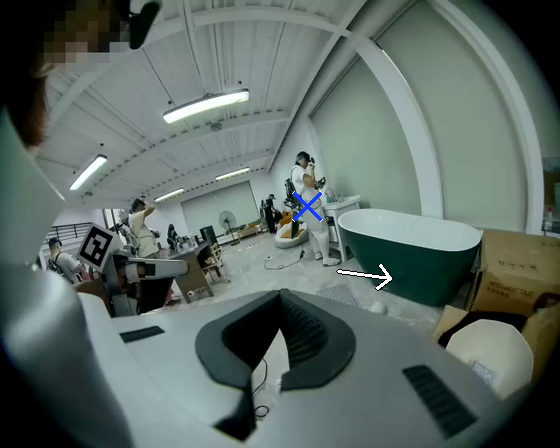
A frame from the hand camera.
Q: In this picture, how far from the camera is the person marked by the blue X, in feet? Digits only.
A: 5.5
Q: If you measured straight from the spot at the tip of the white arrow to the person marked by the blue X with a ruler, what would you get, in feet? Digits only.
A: 3.9
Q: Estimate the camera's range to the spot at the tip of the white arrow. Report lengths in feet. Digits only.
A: 2.7
